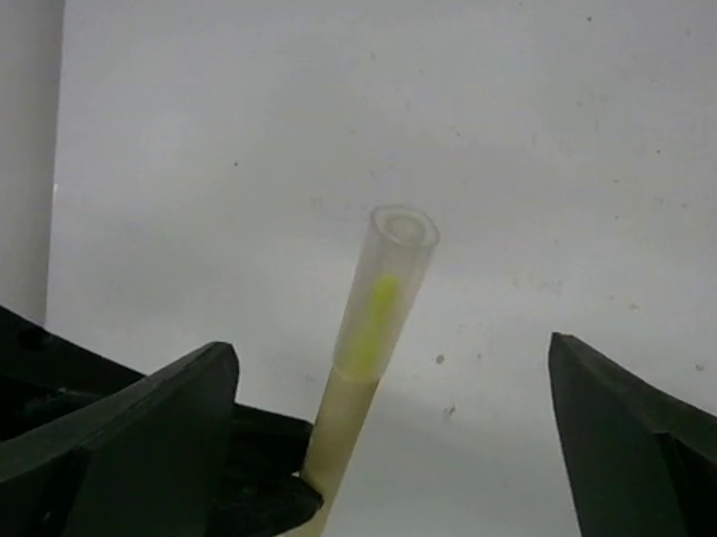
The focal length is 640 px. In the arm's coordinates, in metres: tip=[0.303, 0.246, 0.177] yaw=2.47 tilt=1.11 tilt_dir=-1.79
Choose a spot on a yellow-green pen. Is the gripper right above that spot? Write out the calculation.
Yellow-green pen: pixel (402, 236)
Spot straight below the gripper: (392, 351)
Gap right in the picture ≈ 0.029 m
Gap up in the picture ≈ 0.022 m
Picture right, in the arm's axes = (cos(yaw), sin(yaw)) = (cos(2.47), sin(2.47)) = (-0.783, 0.622)
Picture up, in the arm's axes = (-sin(yaw), cos(yaw)) = (-0.622, -0.783)
Move = gap right × picture right + gap up × picture up = 0.029 × (-0.783, 0.622) + 0.022 × (-0.622, -0.783) = (-0.036, 0.001) m
New position = tip + move = (0.303, 0.246) + (-0.036, 0.001) = (0.267, 0.247) m
Length of the move = √((-0.036)² + 0.001²) = 0.036 m
Lined up (within 0.02 m)? 0.036 ≥ 0.02, so no
